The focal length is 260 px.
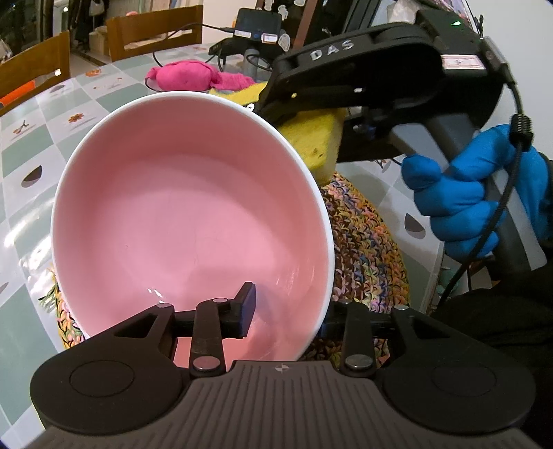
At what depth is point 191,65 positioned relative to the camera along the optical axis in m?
0.273

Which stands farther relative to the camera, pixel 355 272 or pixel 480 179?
pixel 355 272

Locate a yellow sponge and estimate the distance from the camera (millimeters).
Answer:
(311, 137), 137 millimeters

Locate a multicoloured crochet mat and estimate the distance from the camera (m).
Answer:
(363, 249), 0.255 m

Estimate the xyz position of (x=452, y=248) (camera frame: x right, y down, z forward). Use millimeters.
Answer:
(97, 12, 127)

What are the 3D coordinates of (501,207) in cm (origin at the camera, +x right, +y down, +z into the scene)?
(10.8, -1.0, 9.5)

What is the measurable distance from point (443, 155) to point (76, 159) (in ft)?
0.652

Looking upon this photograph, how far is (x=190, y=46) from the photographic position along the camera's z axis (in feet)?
1.966

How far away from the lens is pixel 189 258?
0.149 meters

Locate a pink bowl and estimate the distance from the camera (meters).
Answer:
[180,214], 0.145 meters

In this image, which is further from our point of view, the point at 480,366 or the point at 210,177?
the point at 210,177

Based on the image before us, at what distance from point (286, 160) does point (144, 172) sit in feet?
0.277

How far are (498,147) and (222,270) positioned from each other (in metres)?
0.173

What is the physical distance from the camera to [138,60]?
1.541ft

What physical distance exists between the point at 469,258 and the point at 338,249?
14.1cm

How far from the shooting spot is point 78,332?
0.135 m

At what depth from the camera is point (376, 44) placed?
0.089 m

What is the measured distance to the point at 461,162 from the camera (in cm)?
10.7

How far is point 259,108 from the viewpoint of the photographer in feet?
0.441

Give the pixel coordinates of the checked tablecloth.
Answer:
[31,137]
